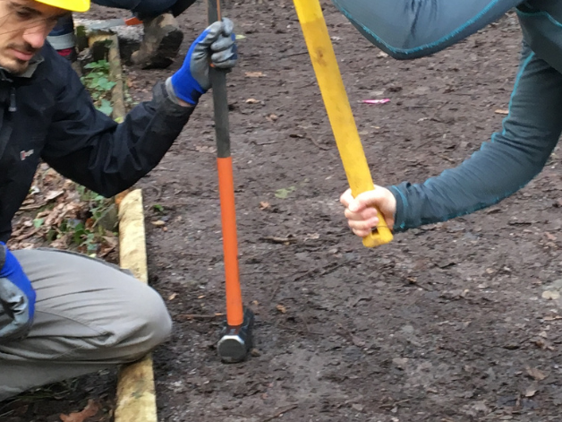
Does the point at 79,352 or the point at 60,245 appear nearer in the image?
the point at 79,352

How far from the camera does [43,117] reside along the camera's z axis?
3.29m

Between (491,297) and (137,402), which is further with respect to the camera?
(491,297)

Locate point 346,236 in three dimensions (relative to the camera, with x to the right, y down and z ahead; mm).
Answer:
(272, 102, 4434)

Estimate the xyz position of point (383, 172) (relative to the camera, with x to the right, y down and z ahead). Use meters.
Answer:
(0.48, -0.18, 5.01)

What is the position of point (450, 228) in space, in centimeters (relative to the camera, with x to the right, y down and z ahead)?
(70, 7, 443)

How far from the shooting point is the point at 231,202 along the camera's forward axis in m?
3.54

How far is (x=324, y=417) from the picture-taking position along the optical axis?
326 cm

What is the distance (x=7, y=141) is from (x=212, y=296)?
113 cm

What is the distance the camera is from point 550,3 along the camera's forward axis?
219 centimetres

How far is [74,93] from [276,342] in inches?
41.8

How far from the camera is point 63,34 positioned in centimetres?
624

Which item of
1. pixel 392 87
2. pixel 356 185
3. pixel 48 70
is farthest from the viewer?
pixel 392 87

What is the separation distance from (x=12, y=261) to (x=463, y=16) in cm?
175

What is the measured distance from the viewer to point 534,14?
7.37ft

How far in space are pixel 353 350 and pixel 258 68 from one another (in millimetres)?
3488

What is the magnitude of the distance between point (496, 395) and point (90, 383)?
134cm

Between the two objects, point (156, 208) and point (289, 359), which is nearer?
point (289, 359)

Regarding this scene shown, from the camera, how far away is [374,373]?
11.4 ft

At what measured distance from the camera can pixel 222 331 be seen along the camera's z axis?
3.76m

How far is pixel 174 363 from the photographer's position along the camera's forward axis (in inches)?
142

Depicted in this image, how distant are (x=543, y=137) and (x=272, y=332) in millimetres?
1411

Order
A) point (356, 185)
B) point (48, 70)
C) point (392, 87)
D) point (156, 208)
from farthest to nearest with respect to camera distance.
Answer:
point (392, 87), point (156, 208), point (48, 70), point (356, 185)
